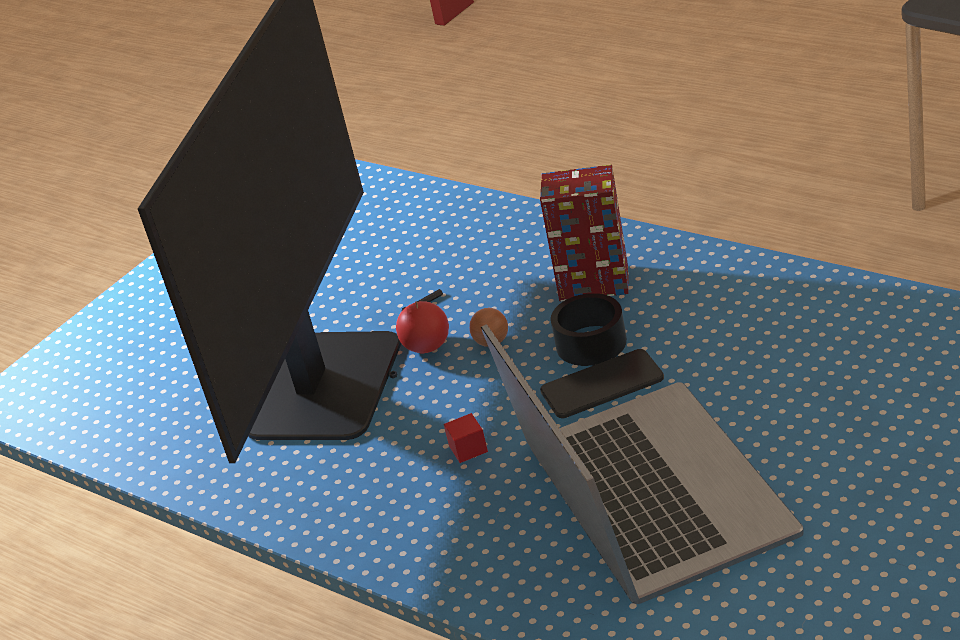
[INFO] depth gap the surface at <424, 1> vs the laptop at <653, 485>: 2.8 m
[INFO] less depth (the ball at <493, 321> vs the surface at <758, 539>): The surface at <758, 539>
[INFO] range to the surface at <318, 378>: 2.2 m
